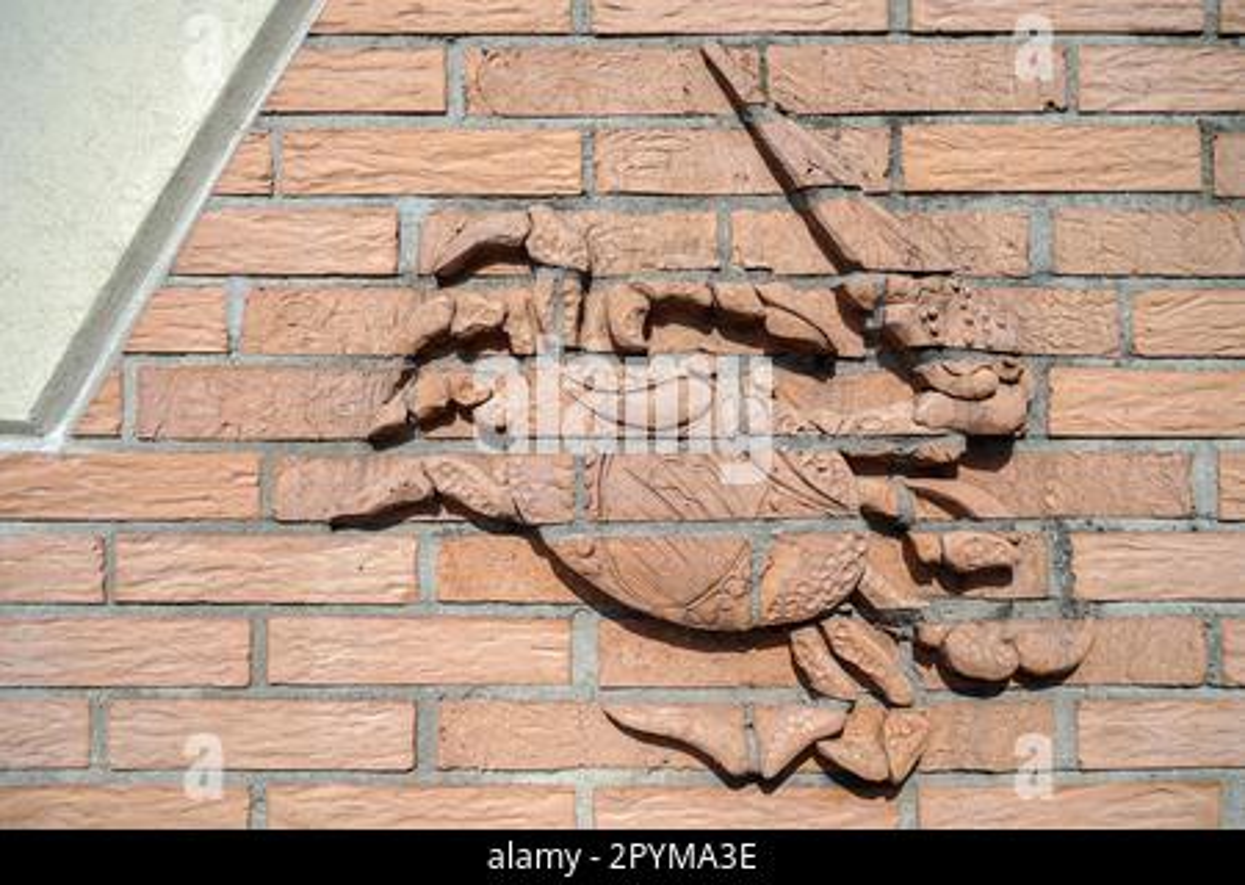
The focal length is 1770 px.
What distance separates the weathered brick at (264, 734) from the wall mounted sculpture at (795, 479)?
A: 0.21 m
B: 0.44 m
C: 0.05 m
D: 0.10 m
B

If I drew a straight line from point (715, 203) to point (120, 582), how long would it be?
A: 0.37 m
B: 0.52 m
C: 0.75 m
B

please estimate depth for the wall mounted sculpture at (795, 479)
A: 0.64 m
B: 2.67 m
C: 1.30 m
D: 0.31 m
C

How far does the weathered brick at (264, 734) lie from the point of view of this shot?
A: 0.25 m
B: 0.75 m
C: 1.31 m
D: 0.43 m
C

